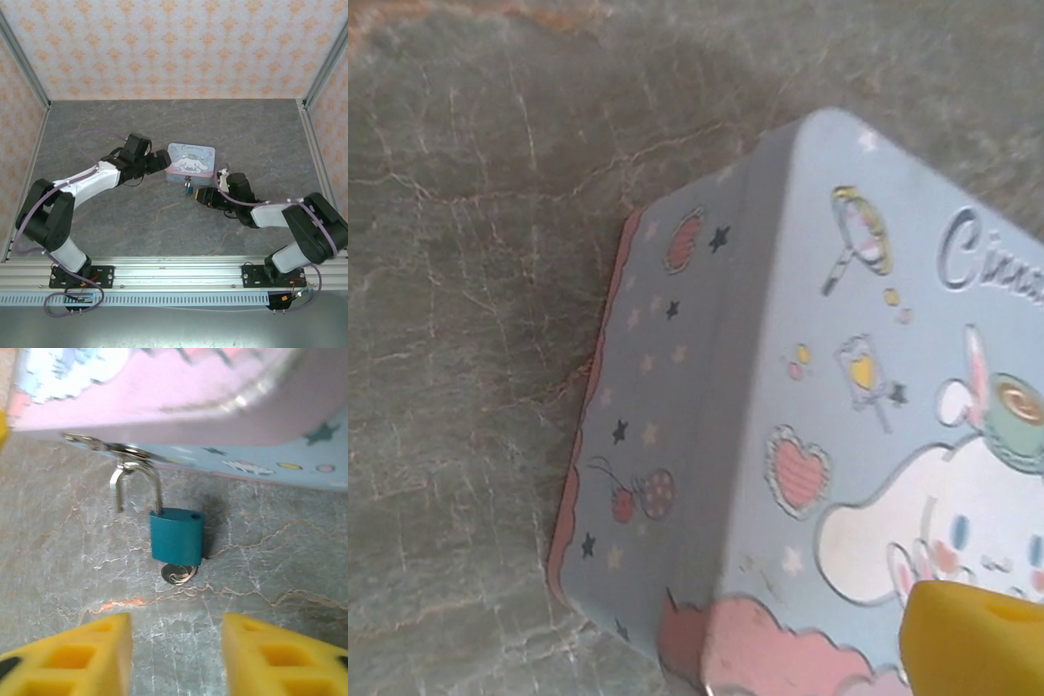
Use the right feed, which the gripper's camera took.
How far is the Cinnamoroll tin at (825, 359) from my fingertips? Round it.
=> 7 cm in a straight line.
